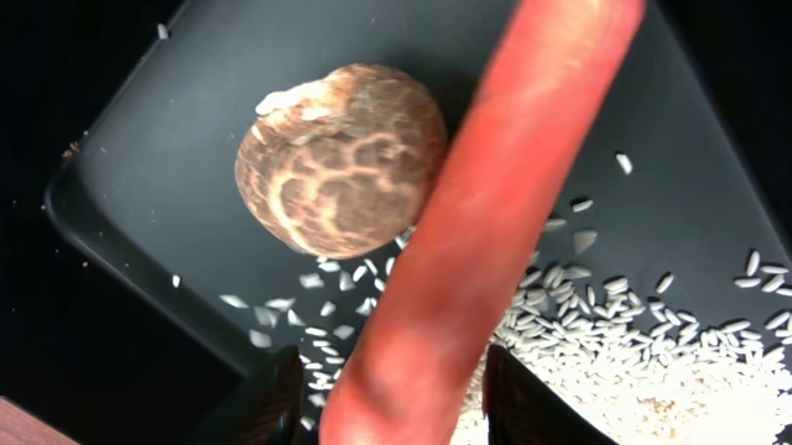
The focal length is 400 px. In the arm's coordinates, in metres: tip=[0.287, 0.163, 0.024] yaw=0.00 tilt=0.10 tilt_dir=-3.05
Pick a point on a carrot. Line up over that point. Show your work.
Carrot: at (567, 63)
Going straight down, the gripper lands at: (393, 361)
Gap right in the picture ~ 0.032 m
Gap up in the picture ~ 0.066 m
Picture right, in the arm's axes = (cos(yaw), sin(yaw)) = (cos(0.00), sin(0.00)) = (1.000, 0.000)
Picture up, in the arm's axes = (-sin(yaw), cos(yaw)) = (0.000, 1.000)
Move = gap right * picture right + gap up * picture up = 0.032 * (1.000, 0.000) + 0.066 * (0.000, 1.000) = (0.032, 0.066) m
Goal = tip + move = (0.287, 0.163) + (0.032, 0.066) = (0.319, 0.229) m
Length of the move = sqrt(0.032**2 + 0.066**2) = 0.073 m
Lined up already (within 0.02 m)? 0.073 >= 0.02, so no
